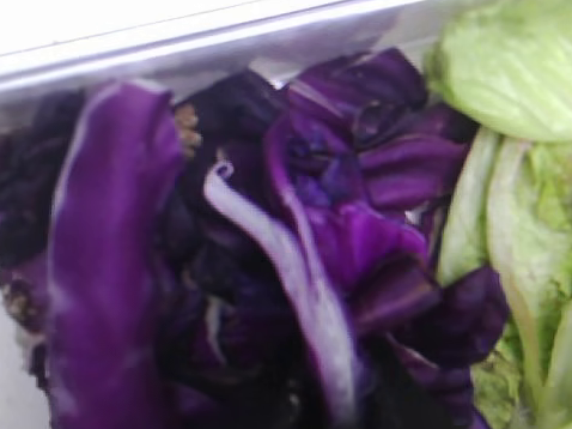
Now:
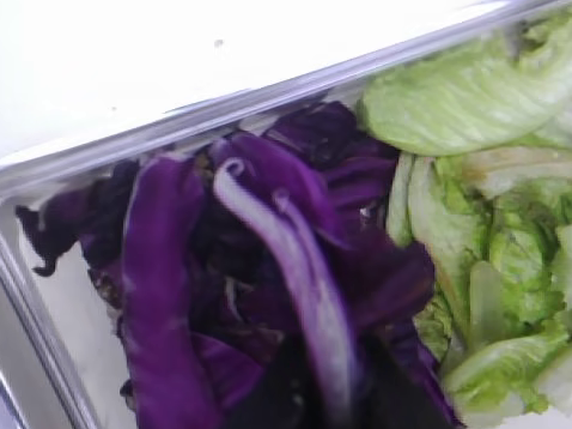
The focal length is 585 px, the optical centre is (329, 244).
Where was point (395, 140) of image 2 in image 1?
[481, 111]
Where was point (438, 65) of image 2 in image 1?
[559, 2]
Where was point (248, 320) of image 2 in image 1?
[236, 363]
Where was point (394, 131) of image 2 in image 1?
[482, 96]
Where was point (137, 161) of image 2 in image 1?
[80, 91]
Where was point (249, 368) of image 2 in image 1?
out of view
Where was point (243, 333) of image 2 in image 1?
[227, 382]
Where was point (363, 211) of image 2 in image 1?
[409, 215]
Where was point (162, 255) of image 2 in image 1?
[111, 255]
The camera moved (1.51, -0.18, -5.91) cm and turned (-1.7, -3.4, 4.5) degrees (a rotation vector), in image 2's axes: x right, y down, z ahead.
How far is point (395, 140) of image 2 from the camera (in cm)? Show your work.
Same point in image 1: (481, 111)
Lens distortion: small
With the camera's turn undone = (481, 111) rotated by (1.7, 3.4, -4.5) degrees = (508, 77)
Disparity in x = 508 - 395 = 113 px
Pixels from centre = 508 - 329 = 179 px
Depth = (focal length * move right - pixels from centre * move ahead) / disparity = (585 * 1.51 - 179 * (-5.91)) / 113 = (883.35 - (-1057.89)) / 113 = 1941.24 / 113 = 17.2 cm
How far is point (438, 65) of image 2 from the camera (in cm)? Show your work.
Same point in image 1: (559, 2)
Lens distortion: small
With the camera's turn undone = (559, 2) rotated by (1.7, 3.4, -4.5) degrees = (582, -44)
Disparity in x = 582 - 438 = 144 px
Pixels from centre = 582 - 329 = 253 px
Depth = (focal length * move right - pixels from centre * move ahead) / disparity = (585 * 1.51 - 253 * (-5.91)) / 144 = (883.35 - (-1495.23)) / 144 = 2378.58 / 144 = 16.5 cm
